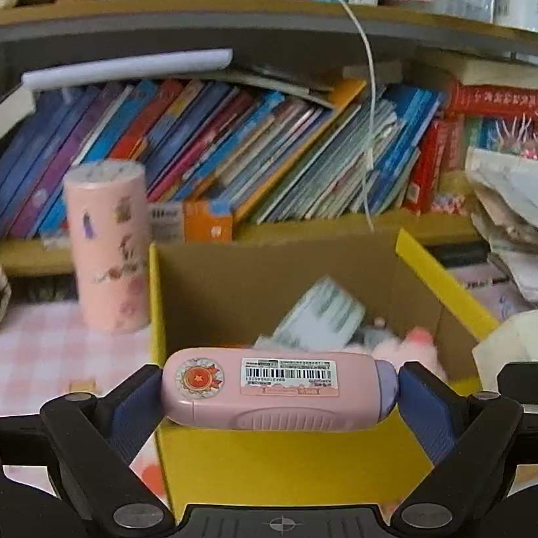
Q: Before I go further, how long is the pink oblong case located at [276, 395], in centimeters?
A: It measures roughly 6.8 centimeters.
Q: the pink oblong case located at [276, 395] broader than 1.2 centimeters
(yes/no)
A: Yes
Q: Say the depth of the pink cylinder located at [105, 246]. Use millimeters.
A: The depth is 446 millimeters.
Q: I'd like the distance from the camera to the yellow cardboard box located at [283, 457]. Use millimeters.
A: Somewhere near 264 millimeters.
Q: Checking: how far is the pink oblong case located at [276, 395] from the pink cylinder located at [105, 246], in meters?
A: Approximately 0.356 meters.
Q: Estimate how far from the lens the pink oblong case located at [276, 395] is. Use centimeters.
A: The depth is 13.5 centimeters.
